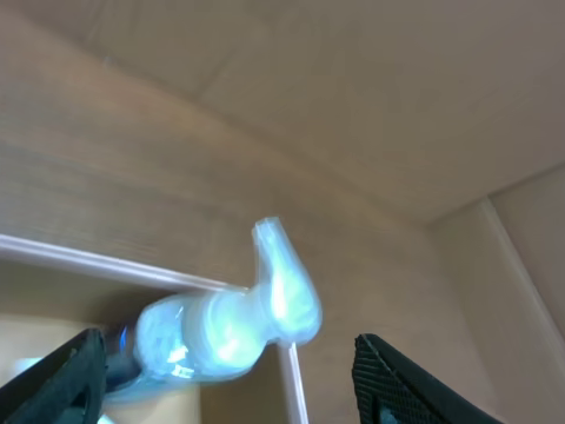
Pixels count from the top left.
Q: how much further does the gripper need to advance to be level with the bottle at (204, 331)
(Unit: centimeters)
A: 7.1 cm.
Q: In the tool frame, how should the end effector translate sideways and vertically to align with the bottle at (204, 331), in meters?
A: 0.013 m left, 0.061 m down.
